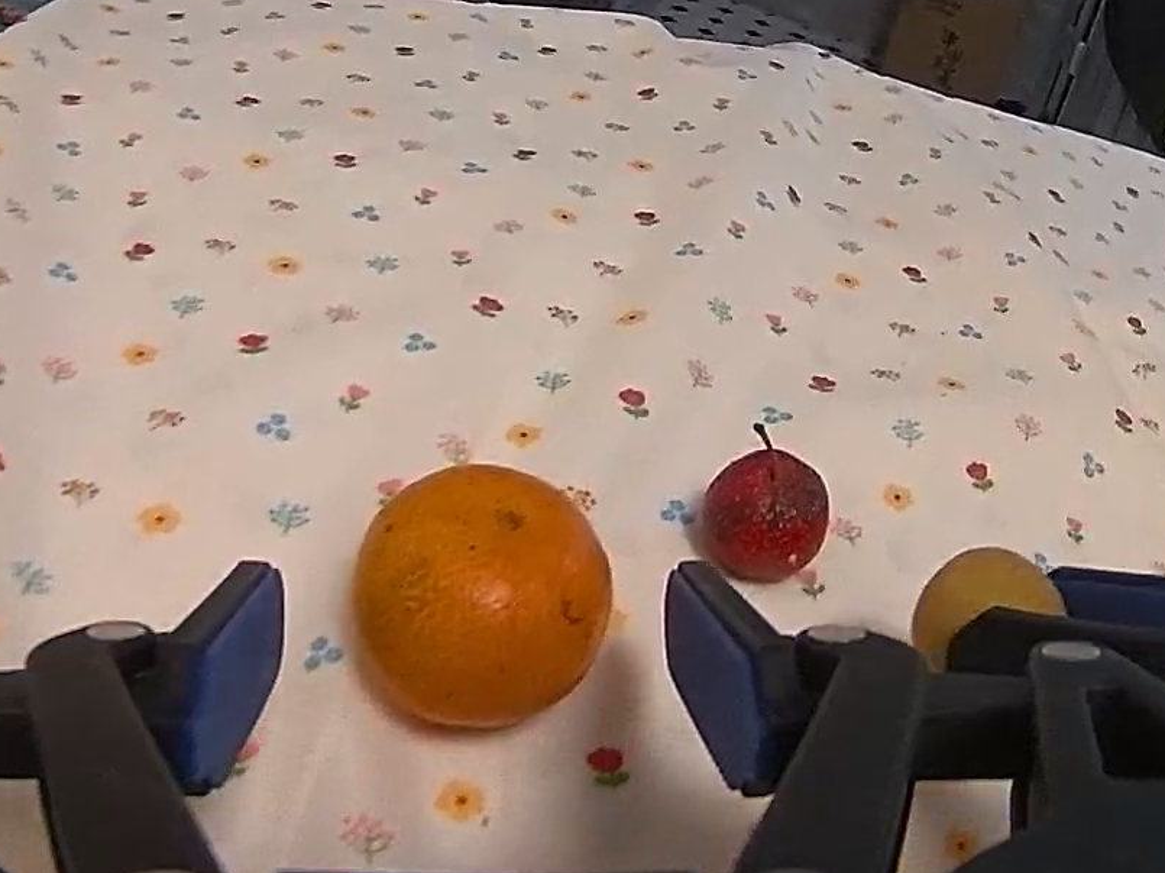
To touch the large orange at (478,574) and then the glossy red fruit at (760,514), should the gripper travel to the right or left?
right
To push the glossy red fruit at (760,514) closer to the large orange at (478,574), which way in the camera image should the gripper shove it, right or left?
left
